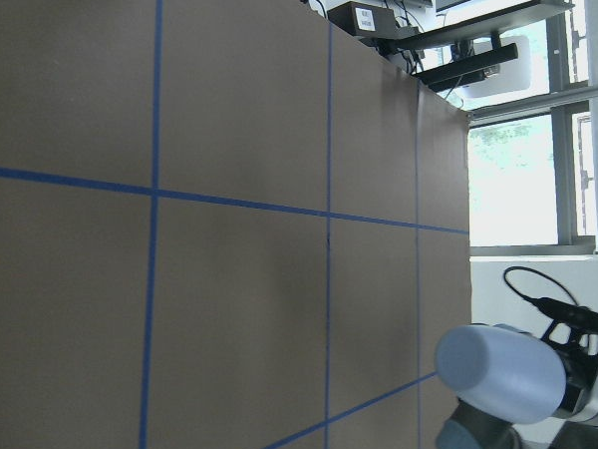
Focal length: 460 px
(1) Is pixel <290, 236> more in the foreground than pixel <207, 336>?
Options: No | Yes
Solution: No
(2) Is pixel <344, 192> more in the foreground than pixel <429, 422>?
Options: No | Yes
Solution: Yes
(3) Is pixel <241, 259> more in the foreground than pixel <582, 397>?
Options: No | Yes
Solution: No
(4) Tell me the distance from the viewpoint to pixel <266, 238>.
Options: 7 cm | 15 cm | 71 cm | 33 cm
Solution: 71 cm
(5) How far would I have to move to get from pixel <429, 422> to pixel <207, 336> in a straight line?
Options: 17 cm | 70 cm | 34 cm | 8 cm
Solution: 70 cm
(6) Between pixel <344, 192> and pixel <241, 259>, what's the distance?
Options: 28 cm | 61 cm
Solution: 28 cm
